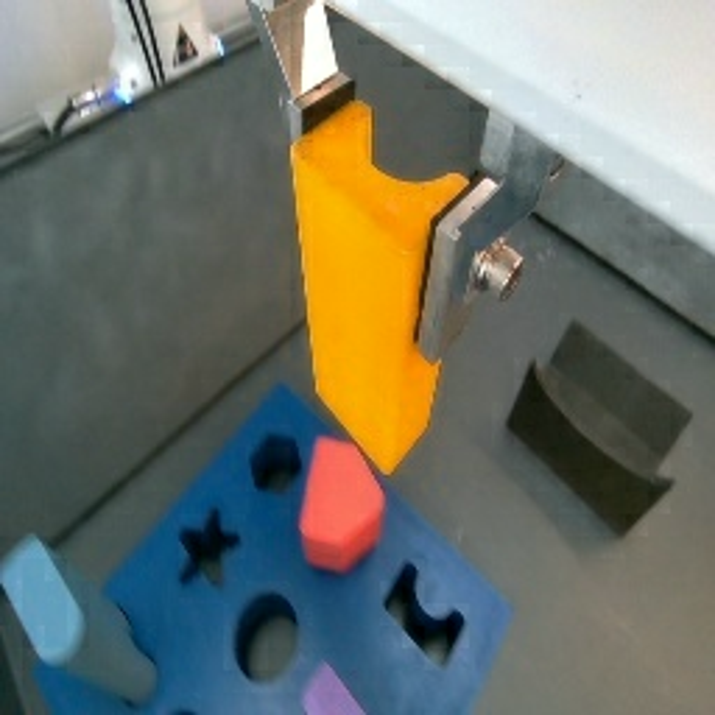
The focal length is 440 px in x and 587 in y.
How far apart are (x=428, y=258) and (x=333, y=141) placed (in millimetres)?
44

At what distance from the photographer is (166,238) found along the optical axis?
1.331 feet

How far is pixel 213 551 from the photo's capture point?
0.340 metres

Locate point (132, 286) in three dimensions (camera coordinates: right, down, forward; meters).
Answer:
(-0.195, -0.050, 0.392)

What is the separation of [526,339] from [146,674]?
0.414 metres

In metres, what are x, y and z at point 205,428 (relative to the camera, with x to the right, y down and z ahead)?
(-0.140, 0.050, 0.425)

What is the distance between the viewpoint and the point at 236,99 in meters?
0.436

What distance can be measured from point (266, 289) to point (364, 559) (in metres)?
0.238

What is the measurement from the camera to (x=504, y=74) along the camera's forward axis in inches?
2.94

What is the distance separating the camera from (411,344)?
0.138m

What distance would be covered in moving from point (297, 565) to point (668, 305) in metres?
0.460

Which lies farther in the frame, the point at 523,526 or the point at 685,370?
the point at 685,370

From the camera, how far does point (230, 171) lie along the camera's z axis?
0.434 m

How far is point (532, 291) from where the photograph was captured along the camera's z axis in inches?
20.03

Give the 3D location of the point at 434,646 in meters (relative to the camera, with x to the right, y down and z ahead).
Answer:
(0.062, 0.157, 0.318)

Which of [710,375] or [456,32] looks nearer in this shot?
[456,32]

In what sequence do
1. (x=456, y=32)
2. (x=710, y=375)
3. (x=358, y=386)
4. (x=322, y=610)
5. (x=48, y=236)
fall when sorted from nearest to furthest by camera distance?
(x=456, y=32), (x=358, y=386), (x=322, y=610), (x=48, y=236), (x=710, y=375)

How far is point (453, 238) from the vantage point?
0.102 m

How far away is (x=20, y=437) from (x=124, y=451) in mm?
77

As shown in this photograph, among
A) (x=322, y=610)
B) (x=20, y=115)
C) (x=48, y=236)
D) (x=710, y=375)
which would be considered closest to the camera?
(x=322, y=610)

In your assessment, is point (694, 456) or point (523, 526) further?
point (694, 456)

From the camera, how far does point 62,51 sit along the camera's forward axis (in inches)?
29.19

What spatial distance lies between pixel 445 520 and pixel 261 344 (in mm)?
225
